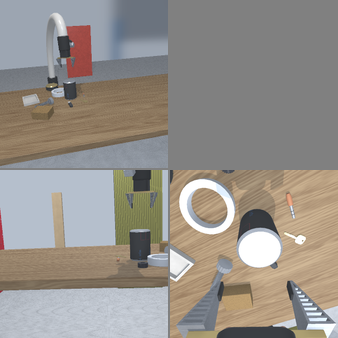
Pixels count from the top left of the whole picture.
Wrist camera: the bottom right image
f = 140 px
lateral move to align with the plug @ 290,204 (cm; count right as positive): +7.2
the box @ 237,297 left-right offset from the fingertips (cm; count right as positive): -4.7
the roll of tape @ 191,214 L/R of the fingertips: left
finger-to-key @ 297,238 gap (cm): 21.8
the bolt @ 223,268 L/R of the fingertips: left
